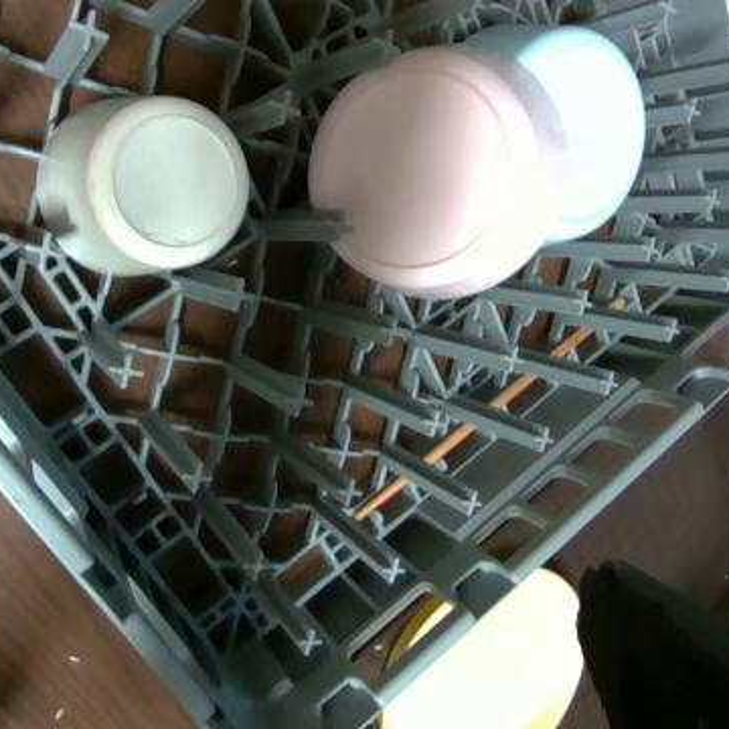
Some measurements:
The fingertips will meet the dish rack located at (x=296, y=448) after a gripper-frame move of 1.2 cm right, 12.9 cm down and 23.7 cm forward.
